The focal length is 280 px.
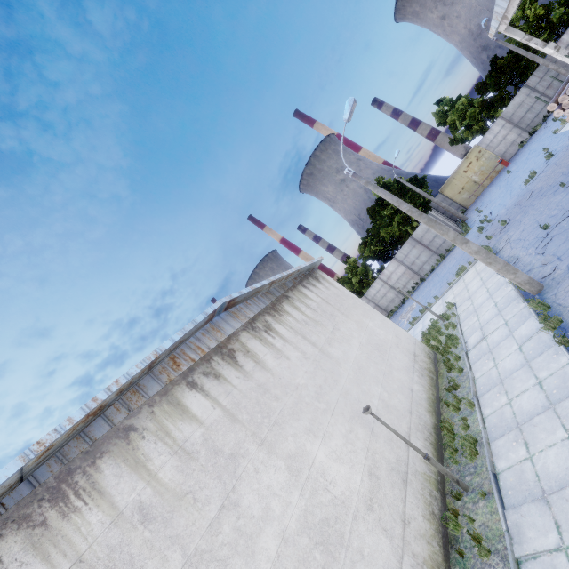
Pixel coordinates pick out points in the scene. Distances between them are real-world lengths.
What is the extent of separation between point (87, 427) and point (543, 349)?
12278 mm

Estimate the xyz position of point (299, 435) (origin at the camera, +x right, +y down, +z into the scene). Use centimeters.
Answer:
(40, 407, 768)

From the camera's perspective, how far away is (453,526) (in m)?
7.21

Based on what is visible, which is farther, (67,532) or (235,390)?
(235,390)

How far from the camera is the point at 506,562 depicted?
5836 mm

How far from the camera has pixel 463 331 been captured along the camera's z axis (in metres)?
14.2

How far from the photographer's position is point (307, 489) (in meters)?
6.68

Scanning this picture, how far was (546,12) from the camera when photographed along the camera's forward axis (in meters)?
27.8

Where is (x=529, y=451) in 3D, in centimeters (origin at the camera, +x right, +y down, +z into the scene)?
(600, 409, 697)

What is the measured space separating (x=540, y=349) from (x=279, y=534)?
914 cm

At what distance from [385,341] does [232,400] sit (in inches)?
343

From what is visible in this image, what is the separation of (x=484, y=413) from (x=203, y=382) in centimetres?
888

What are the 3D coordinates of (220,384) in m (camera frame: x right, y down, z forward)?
(-1.76, 2.73, 7.77)

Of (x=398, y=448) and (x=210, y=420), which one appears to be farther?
(x=398, y=448)

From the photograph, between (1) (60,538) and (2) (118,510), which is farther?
(2) (118,510)

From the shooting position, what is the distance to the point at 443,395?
12.0 metres

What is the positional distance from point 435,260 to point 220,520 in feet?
97.1

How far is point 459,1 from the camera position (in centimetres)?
7662

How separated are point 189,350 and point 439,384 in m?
11.1

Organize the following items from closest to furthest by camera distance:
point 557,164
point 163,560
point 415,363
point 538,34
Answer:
1. point 163,560
2. point 415,363
3. point 557,164
4. point 538,34

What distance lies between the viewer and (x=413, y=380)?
12.2 metres

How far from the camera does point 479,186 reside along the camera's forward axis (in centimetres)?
3108

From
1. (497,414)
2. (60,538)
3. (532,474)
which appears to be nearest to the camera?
(60,538)
